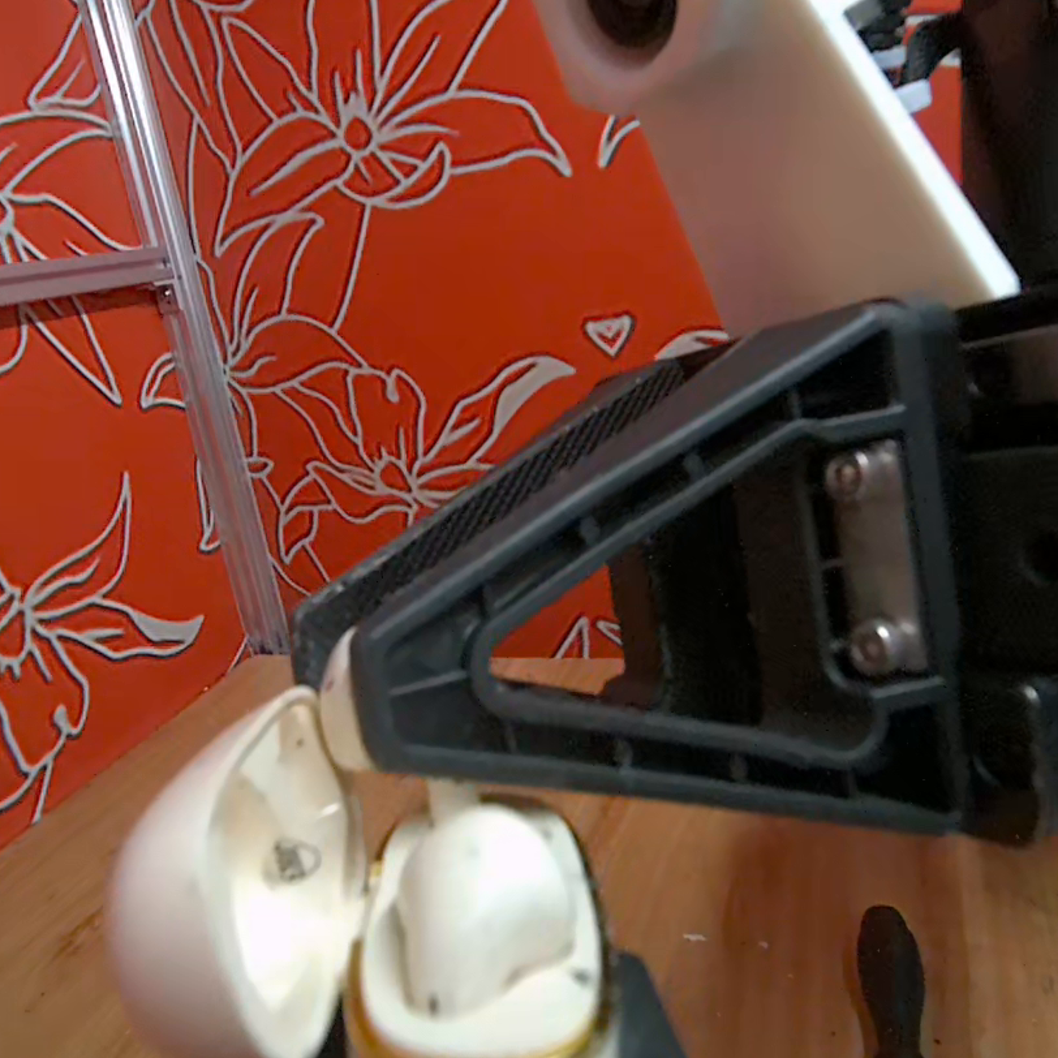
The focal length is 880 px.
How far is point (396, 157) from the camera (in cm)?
78.1
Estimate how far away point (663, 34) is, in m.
0.13
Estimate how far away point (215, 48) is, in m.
0.82
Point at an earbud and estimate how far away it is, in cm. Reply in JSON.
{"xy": [487, 911], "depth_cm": 6.9}
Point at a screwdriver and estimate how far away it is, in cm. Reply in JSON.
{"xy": [887, 949], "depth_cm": 38.7}
